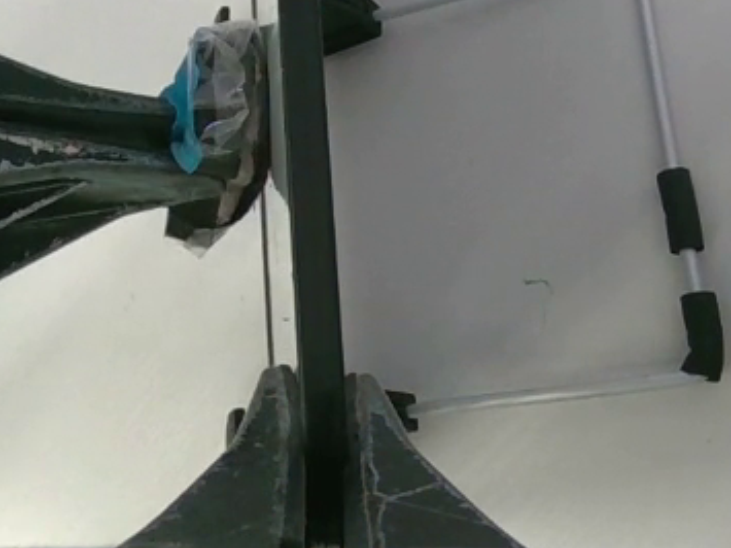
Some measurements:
1. Estimate the true distance between the surface at (309, 281) and the surface at (138, 23).
33.0 centimeters
2. Compared with the surface at (138, 23), is the surface at (266, 404) farther from the camera? (Y/N)
N
3. Along the viewing direction, how far away is the surface at (132, 386)?
37.1 centimeters
4. What's farther from the viewpoint: the surface at (309, 281) or the surface at (13, 489)?
the surface at (13, 489)
5. Between the surface at (303, 456) and the surface at (66, 124), which is further from where the shot was taken?
the surface at (66, 124)
